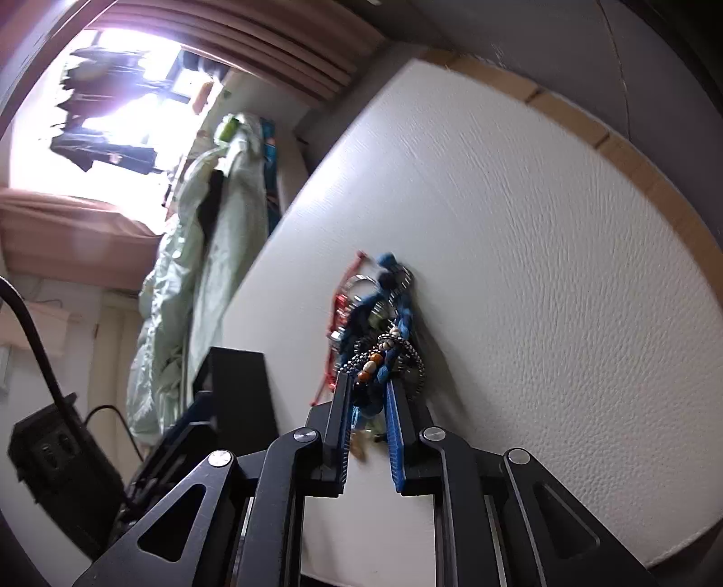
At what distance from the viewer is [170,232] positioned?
108.0 cm

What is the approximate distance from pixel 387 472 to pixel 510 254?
0.13m

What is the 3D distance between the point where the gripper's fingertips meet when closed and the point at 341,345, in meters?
0.02

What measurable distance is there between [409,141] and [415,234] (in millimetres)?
73

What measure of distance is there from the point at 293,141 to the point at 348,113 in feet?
1.05

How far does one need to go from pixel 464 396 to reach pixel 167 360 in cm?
101.6

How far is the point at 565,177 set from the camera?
8.5 centimetres

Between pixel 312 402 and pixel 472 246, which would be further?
pixel 312 402

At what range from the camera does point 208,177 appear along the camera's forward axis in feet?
2.21

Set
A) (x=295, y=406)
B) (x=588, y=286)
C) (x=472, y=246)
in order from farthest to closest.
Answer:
(x=295, y=406), (x=472, y=246), (x=588, y=286)

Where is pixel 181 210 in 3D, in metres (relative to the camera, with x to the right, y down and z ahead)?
(-0.568, -0.311, 0.682)

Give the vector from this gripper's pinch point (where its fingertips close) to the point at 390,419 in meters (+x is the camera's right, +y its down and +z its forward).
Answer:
(0.007, 0.000, -0.042)

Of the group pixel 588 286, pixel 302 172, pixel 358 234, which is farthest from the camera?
pixel 302 172

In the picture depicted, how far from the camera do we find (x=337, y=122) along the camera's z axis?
3.881 ft

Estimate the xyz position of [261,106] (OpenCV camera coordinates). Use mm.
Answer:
(-594, -1168, 1190)

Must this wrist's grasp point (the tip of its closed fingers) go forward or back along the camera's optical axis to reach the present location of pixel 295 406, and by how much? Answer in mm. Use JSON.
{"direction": "forward", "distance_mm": 81}

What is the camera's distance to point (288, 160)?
1003mm

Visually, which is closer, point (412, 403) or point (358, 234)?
point (412, 403)

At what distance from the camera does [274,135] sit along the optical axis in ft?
3.60

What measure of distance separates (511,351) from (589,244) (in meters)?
0.05

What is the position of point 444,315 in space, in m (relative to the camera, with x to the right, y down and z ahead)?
(0.037, 0.002, 0.127)

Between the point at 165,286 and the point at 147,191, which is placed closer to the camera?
the point at 165,286

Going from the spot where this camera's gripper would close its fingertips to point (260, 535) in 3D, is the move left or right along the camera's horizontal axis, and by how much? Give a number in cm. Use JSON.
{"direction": "left", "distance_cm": 2.2}

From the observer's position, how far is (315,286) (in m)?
0.21

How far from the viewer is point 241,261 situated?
513 millimetres

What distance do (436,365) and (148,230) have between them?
82.36 inches

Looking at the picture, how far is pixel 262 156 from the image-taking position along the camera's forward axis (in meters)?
0.87
